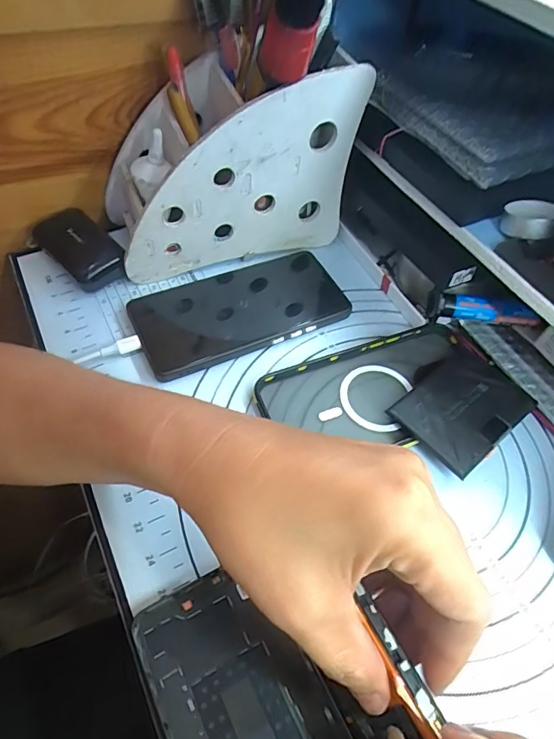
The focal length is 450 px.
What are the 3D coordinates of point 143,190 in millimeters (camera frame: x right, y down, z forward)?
(-96, -129, 325)

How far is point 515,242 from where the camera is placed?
28.5 cm

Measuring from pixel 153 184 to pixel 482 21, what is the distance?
0.790 ft

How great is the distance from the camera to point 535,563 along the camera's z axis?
266 mm

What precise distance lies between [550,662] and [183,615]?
0.20m

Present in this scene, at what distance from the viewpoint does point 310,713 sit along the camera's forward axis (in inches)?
8.59

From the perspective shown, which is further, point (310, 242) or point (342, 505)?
point (310, 242)

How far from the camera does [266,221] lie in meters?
0.36

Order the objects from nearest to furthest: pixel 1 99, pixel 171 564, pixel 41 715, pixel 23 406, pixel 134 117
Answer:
pixel 23 406 → pixel 171 564 → pixel 1 99 → pixel 134 117 → pixel 41 715

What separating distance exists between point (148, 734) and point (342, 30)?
24.03 inches

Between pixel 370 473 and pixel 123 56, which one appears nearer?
pixel 370 473

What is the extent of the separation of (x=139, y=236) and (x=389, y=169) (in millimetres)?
193

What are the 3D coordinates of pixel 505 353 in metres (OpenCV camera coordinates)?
(0.168, -0.012, 0.331)

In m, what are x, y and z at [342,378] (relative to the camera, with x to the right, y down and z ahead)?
(0.048, 0.007, 0.331)

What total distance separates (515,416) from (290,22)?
0.27m

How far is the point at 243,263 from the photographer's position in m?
0.39

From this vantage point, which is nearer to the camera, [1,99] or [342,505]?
[342,505]

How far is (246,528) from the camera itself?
0.16 m

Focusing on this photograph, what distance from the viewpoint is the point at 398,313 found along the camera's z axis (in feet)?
1.23

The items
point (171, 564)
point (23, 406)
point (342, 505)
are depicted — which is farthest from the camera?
point (171, 564)

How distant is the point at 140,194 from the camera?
32.5cm

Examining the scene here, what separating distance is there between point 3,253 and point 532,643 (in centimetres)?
45.5

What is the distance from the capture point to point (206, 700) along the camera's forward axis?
0.719 feet
